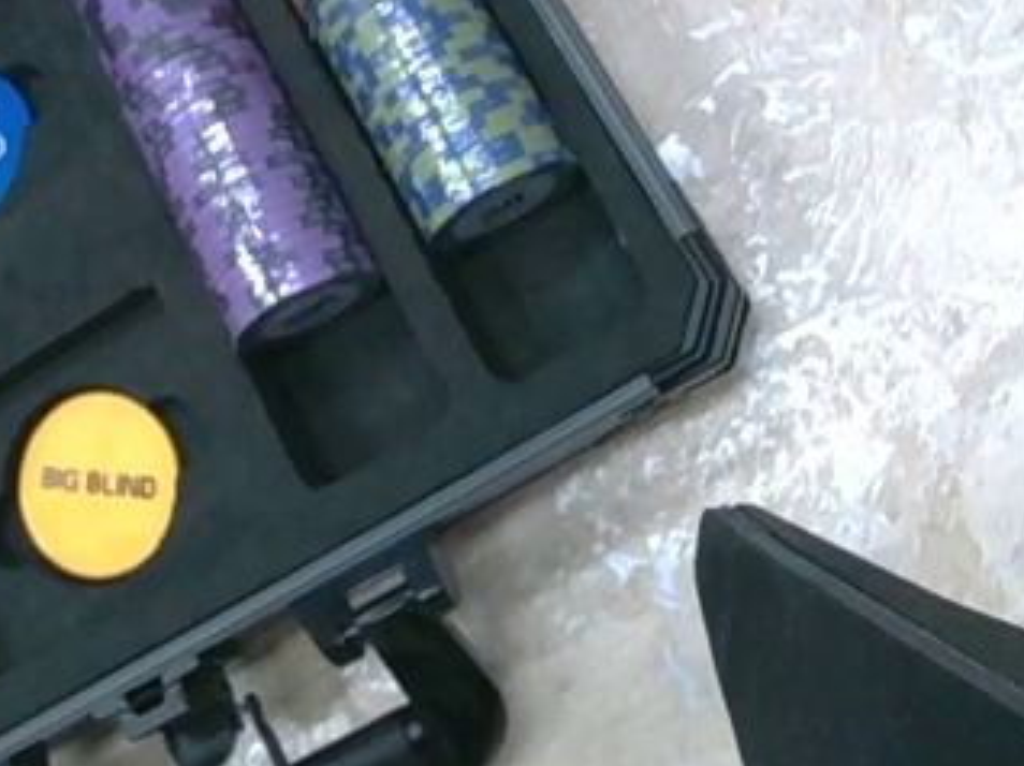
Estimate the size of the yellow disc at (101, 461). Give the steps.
Physical size ≈ 4.9 cm
Endpoints: (78, 578), (115, 392)
Size in pixels = sqrt((115 - 78)^2 + (578 - 392)^2) = 190 px
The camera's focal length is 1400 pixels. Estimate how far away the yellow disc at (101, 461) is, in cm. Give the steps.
Distance = focal length * physical size / size in pixels = 1400 * 4.9 / 190 = 36.1 cm
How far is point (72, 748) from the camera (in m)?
0.393
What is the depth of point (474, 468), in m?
0.314
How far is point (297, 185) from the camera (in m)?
0.330
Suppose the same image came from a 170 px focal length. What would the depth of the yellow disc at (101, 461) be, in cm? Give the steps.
Distance = focal length * physical size / size in pixels = 170 * 4.9 / 190 = 4.4 cm
